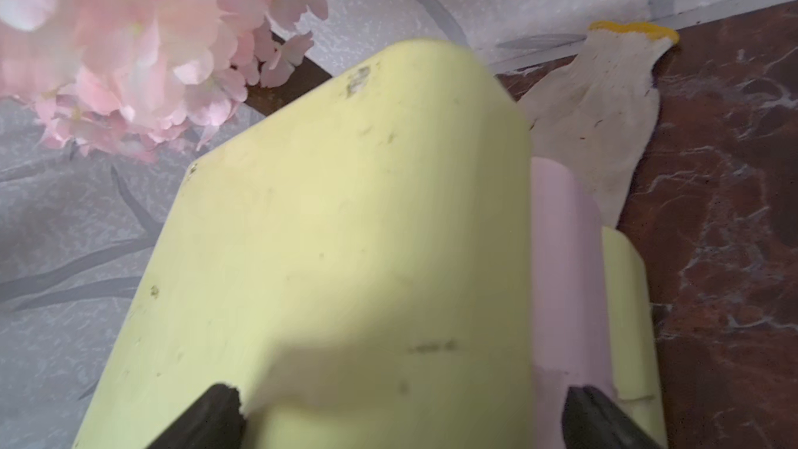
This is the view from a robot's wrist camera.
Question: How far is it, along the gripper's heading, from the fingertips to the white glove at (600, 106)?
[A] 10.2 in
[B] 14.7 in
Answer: A

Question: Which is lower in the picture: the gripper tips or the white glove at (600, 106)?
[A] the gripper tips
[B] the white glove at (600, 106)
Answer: A

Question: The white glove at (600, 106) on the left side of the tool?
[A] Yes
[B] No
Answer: B

